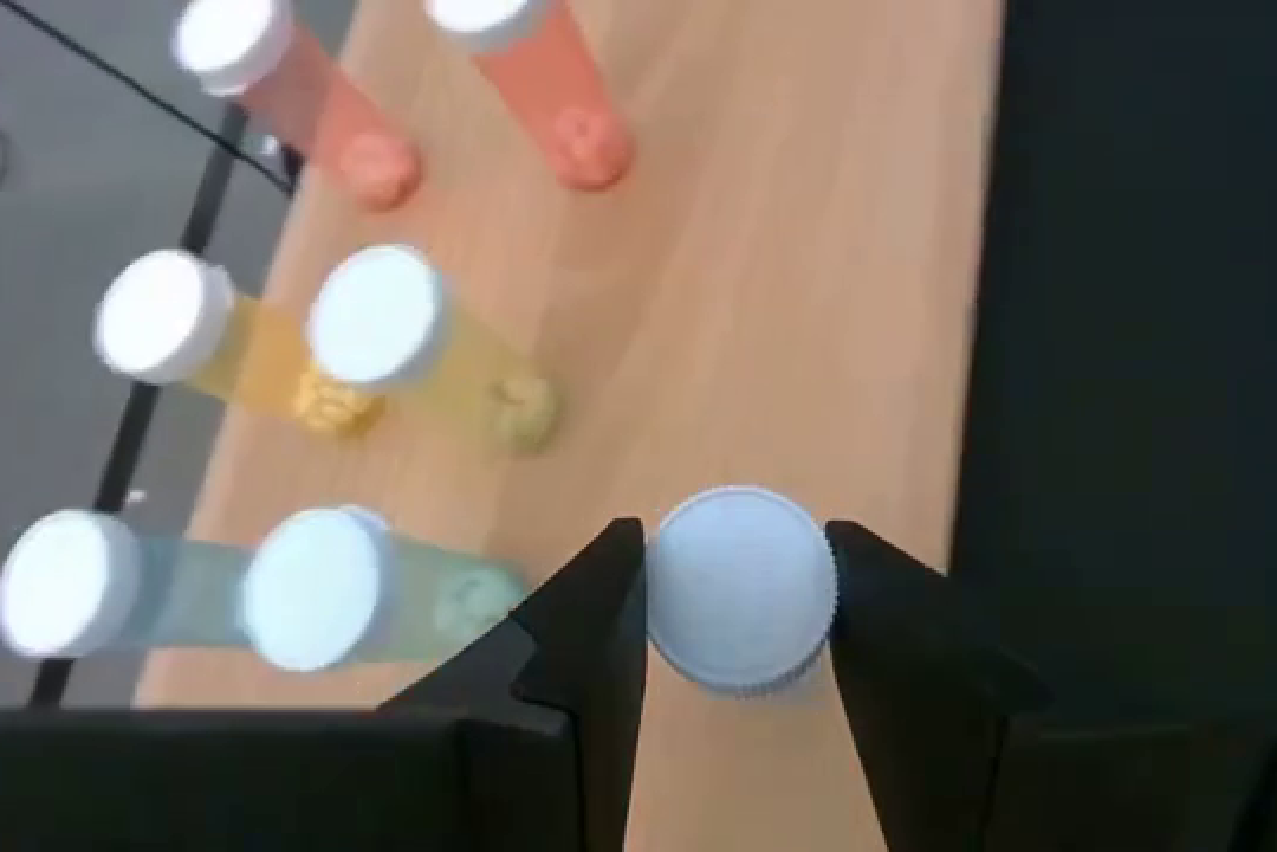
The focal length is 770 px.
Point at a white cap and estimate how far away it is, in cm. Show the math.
Location: (69, 581)
Endpoints: (58, 656), (78, 511)
Apparent size = √((78 − 58)² + (656 − 511)²) = 146 px
True size ≈ 2.6 cm
Distance from the camera = focal length × true size / apparent size = 770 × 2.6 / 146 = 13.7 cm
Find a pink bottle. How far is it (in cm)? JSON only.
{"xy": [251, 55], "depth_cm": 16.5}
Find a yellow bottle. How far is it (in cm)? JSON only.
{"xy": [400, 341], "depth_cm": 13.2}
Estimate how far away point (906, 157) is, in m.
0.187
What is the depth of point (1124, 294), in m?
0.182
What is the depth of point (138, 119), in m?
1.675
